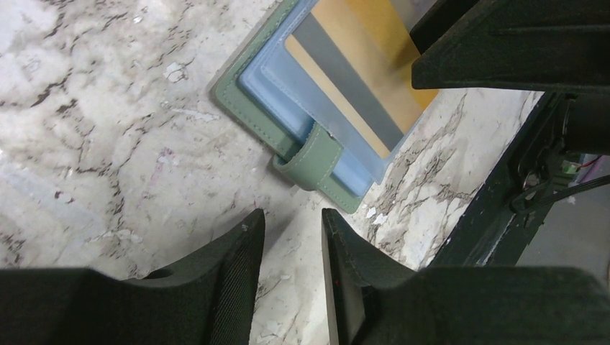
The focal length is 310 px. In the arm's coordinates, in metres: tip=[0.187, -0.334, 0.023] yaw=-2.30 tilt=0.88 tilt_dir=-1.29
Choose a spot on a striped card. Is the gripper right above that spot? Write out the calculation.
Striped card: at (350, 46)
Going straight down, the gripper lands at: (279, 209)
Gap right in the picture ~ 0.029 m
Gap up in the picture ~ 0.079 m
Picture right, in the arm's axes = (cos(yaw), sin(yaw)) = (cos(-2.30), sin(-2.30)) = (-0.666, -0.746)
Picture up, in the arm's axes = (-sin(yaw), cos(yaw)) = (0.746, -0.666)
Move = gap right * picture right + gap up * picture up = 0.029 * (-0.666, -0.746) + 0.079 * (0.746, -0.666) = (0.040, -0.074) m
Target = tip + move = (0.187, -0.334) + (0.040, -0.074) = (0.227, -0.408) m
Distance to move = sqrt(0.040**2 + (-0.074)**2) = 0.084 m
Lined up (within 0.02 m)? 0.084 >= 0.02, so no
